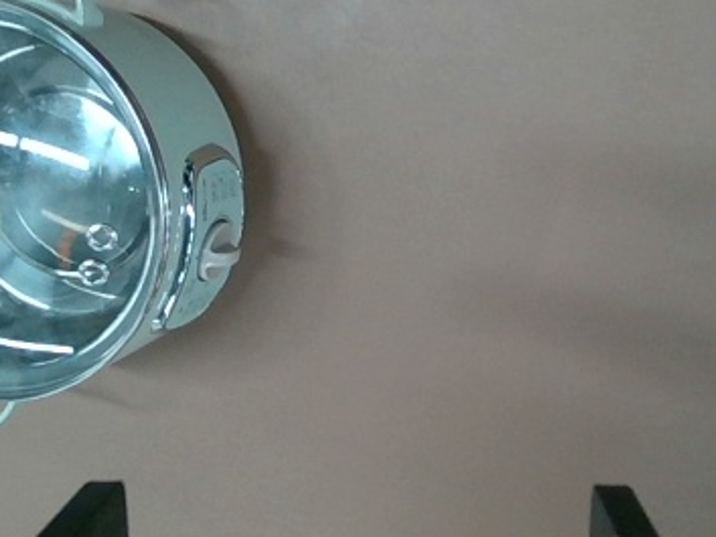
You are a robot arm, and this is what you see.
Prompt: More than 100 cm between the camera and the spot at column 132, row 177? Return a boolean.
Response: False

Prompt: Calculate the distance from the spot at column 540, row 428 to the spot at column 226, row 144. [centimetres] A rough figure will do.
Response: Roughly 30 cm in a straight line.

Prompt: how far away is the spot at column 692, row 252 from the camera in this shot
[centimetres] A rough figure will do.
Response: Depth: 52 cm.

